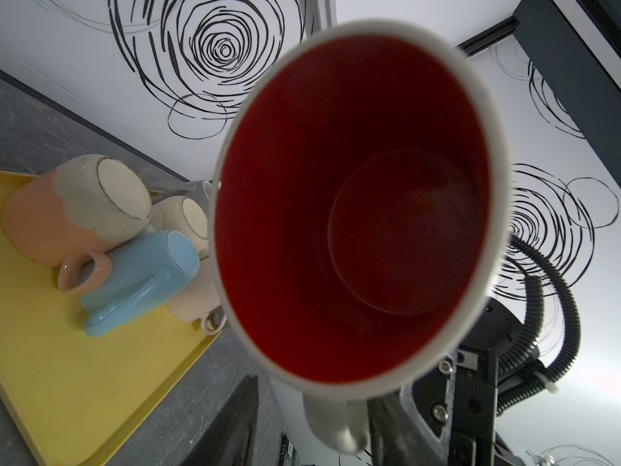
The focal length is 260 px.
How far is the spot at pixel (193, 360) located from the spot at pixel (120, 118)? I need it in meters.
~0.408 m
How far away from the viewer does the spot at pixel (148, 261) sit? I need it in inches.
Its depth is about 11.1 in.
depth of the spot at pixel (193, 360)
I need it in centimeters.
Estimated at 38.3 cm.
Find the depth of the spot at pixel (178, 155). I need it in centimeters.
I'd estimate 60.9 cm.
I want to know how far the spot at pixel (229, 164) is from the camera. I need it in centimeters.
About 7.9 cm from the camera.
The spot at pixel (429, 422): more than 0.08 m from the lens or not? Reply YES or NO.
YES.
